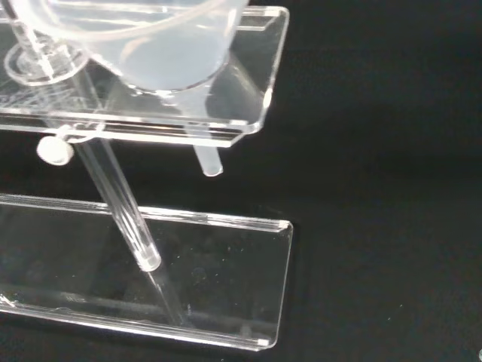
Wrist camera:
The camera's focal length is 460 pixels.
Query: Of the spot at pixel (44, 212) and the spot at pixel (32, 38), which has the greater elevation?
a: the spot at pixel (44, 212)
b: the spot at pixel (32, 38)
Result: b
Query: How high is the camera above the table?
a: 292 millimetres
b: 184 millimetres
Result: a
